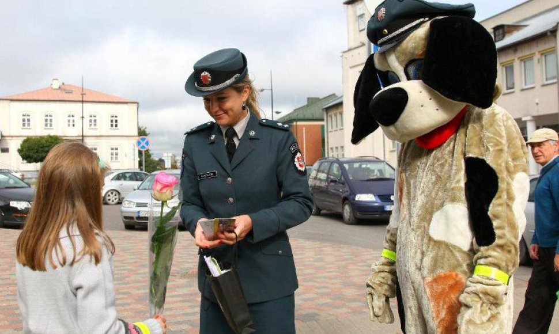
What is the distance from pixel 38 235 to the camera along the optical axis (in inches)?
91.3

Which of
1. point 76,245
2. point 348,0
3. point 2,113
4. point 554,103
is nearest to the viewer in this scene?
point 76,245

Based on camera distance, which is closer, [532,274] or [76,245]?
[76,245]

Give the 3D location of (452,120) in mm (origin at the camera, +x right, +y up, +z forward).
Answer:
(753, 202, 2605)

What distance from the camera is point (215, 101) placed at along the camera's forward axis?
9.68 ft

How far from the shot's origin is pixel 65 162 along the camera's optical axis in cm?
241

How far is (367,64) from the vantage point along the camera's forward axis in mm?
3117

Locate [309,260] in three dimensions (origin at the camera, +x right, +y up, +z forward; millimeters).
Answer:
(456, -1438, 9195)

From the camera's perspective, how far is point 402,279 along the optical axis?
2734 mm

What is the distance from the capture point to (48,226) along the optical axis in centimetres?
233

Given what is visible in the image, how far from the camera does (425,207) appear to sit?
258 cm

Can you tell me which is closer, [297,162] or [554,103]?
[297,162]

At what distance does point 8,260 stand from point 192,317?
193 inches

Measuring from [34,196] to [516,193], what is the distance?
1977mm

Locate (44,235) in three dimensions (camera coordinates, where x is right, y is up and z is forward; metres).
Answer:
(-0.91, -0.26, 2.31)

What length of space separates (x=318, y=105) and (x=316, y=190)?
59.6 meters

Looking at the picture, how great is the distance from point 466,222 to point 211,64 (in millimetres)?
1382

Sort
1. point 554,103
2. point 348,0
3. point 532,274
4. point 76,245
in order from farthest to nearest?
point 348,0 > point 554,103 > point 532,274 > point 76,245

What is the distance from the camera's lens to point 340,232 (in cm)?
1348

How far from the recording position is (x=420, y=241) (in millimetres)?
2594

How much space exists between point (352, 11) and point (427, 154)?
48.5 m

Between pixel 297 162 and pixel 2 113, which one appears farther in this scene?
pixel 2 113

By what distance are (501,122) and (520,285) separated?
17.4 ft
